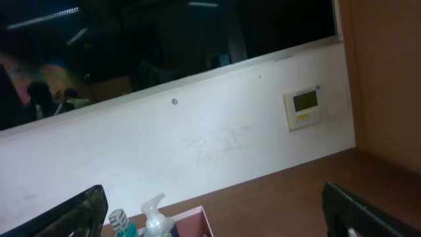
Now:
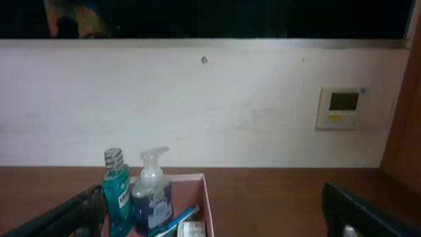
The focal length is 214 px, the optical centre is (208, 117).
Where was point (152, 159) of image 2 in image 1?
[153, 209]
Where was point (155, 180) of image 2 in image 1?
[160, 227]
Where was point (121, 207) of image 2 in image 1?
out of view
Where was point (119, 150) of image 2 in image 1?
[121, 211]
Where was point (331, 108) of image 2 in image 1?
[296, 110]
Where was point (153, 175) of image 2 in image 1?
[157, 223]
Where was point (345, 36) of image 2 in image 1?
[288, 45]
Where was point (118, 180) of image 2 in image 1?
[127, 236]
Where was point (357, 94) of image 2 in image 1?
[314, 91]
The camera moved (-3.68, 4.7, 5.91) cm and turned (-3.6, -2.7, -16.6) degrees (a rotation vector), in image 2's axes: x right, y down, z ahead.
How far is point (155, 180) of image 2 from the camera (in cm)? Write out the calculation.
In image 1: (160, 227)
Lens distortion: small
With the camera's turn undone = (160, 227) rotated by (3.6, 2.7, 16.6) degrees = (145, 194)
Disparity in y = 194 - 180 = 14 px
Pixels from centre = 194 - 117 = 77 px
Depth = (focal length * move down - pixels from centre * move ahead) / disparity = (214 * 4.7 - 77 * 5.91) / 14 = (1005.8 - 455.07) / 14 = 550.73 / 14 = 39.3 cm
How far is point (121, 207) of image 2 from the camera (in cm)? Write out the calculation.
In image 1: out of view, so can't triangulate
Estimated depth: about 39.3 cm
